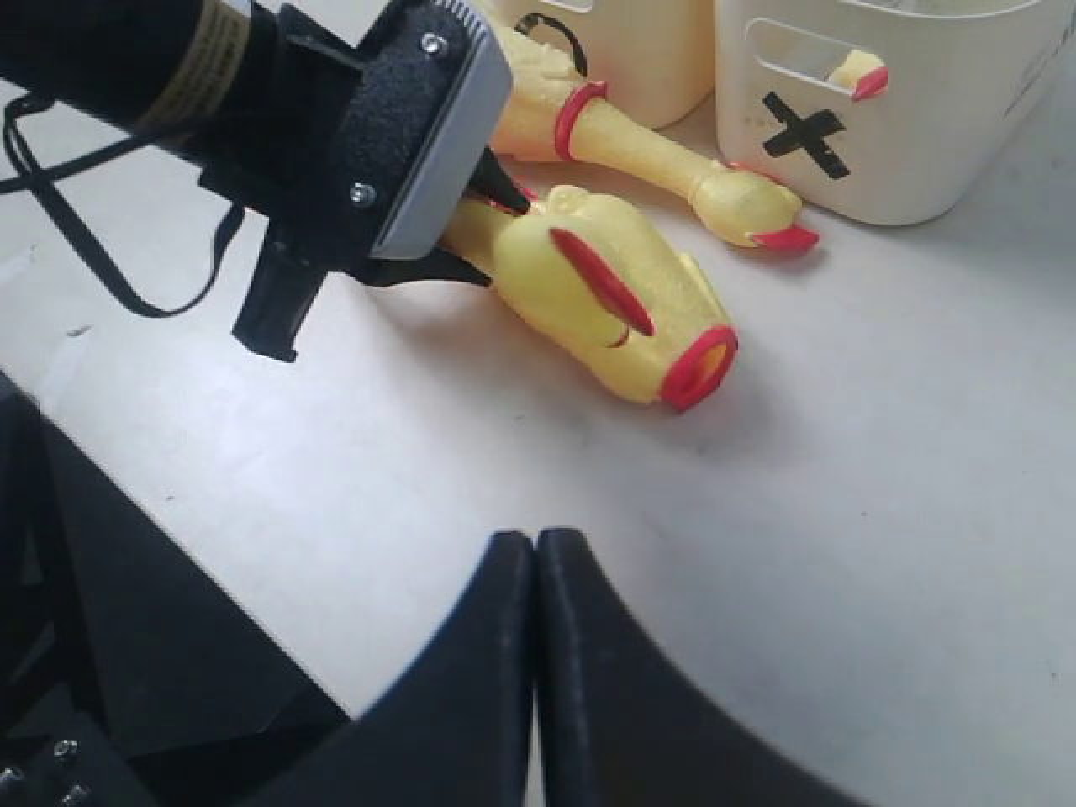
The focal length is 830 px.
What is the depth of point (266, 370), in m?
0.491
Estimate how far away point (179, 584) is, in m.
0.480
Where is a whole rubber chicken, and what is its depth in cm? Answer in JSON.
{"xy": [622, 301], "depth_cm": 38.2}
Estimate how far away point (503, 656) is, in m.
0.082
